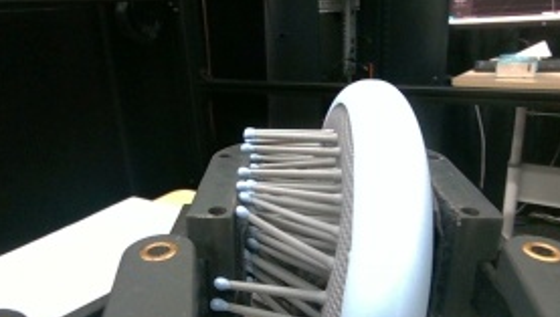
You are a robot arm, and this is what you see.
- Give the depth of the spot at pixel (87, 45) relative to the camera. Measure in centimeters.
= 136.5
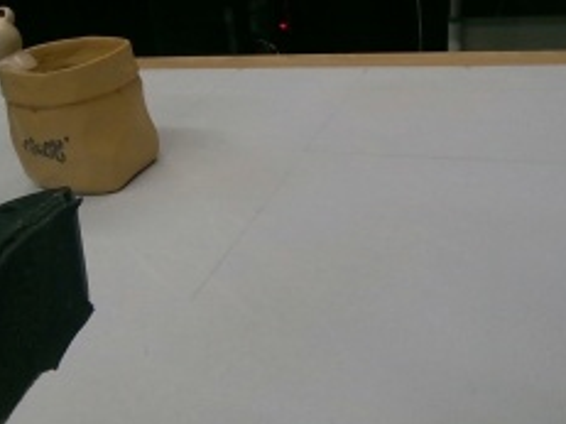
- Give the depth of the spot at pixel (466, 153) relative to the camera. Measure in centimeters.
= 29.7
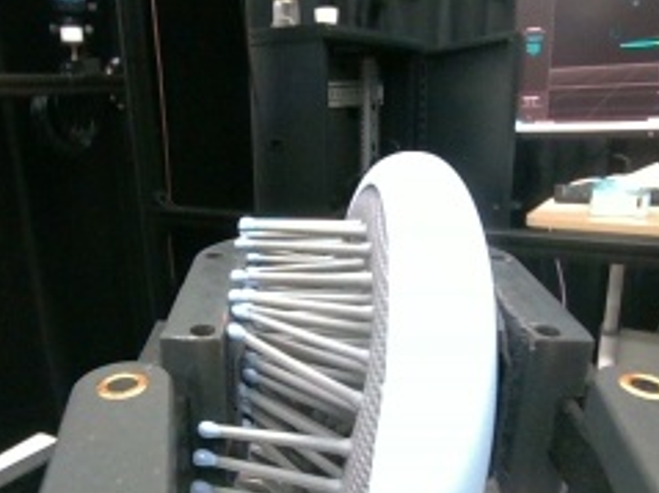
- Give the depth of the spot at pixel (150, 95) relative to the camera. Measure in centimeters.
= 141.2
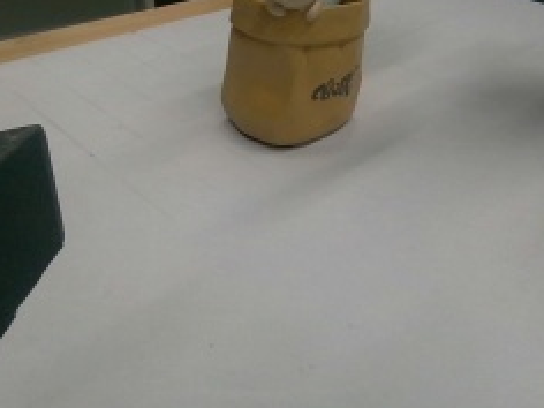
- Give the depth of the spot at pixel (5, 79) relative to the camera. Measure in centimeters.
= 34.2
